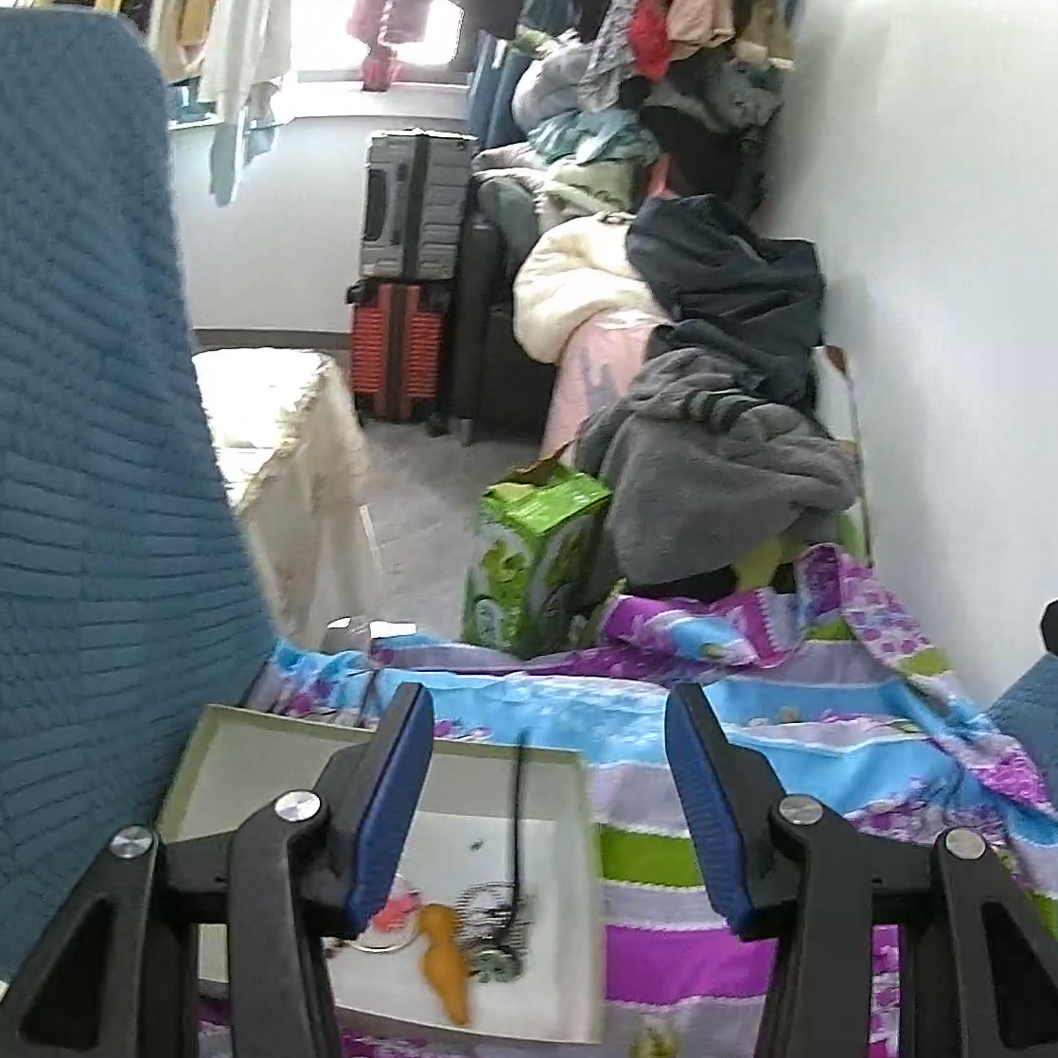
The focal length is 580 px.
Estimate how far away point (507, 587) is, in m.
0.868
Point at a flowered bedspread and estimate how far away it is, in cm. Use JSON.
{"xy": [825, 678], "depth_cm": 67.4}
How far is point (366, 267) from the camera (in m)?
1.318
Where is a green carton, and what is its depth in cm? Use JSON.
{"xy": [541, 517], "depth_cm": 81.9}
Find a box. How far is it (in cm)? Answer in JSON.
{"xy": [241, 760], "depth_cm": 34.2}
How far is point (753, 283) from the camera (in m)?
0.888
